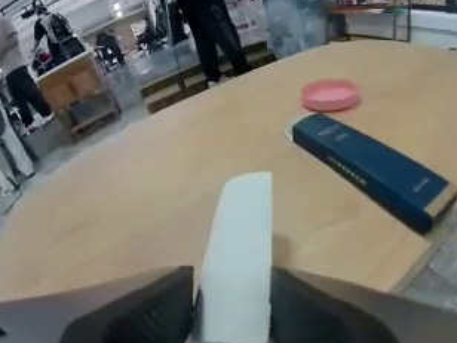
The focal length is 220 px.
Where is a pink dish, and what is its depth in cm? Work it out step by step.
Location: (331, 97)
Opposite edges: (301, 96), (361, 96)
Apparent size = 361 − 301 = 60 px
Real size ≈ 8.5 cm
Depth = focal length × real size / apparent size = 220 × 8.5 / 60 = 31.2 cm
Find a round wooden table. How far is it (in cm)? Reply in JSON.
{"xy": [138, 178], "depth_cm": 28.9}
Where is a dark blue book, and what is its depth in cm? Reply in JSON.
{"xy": [376, 170], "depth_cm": 16.1}
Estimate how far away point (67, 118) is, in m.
2.105
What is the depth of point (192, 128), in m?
0.365
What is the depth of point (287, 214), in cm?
17.9
